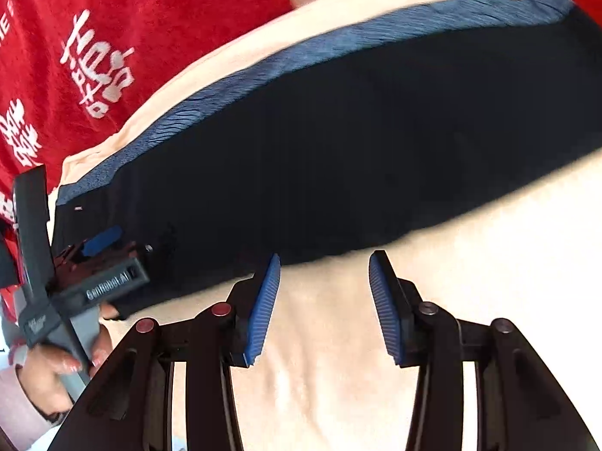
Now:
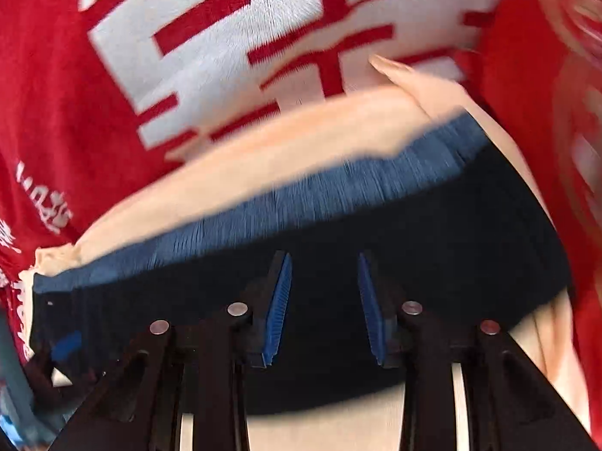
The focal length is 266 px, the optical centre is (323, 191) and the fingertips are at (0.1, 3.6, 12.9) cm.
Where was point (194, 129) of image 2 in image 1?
out of view
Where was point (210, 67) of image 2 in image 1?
out of view
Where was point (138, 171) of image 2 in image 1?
[249, 6]
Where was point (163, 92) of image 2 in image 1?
out of view
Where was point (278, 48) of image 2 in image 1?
out of view
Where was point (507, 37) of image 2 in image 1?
out of view
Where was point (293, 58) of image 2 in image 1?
out of view
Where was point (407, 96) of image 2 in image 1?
out of view
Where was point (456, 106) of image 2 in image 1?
out of view
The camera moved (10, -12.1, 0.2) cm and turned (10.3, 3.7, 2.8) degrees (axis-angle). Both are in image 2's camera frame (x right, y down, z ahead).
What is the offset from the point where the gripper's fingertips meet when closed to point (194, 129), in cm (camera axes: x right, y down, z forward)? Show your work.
Same point in image 1: out of view, so can't triangulate
Depth ~ 21.2 cm
Right of the camera ~ -11.4 cm
Down from the camera ~ -5.6 cm
Offset = (right, down, depth) - fingertips = (-11.4, -5.6, 21.2) - (0.1, 3.6, 12.9) = (-11.5, -9.2, 8.3) cm
Is that point where the fingertips would close? no
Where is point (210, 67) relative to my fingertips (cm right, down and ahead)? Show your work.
Same point in image 1: out of view, so can't triangulate
Depth ~ 16.6 cm
Right of the camera ~ -8.2 cm
Down from the camera ~ -9.0 cm
Offset = (right, down, depth) - fingertips = (-8.2, -9.0, 16.6) - (0.1, 3.6, 12.9) = (-8.3, -12.6, 3.7) cm
Is that point where the fingertips would close? no
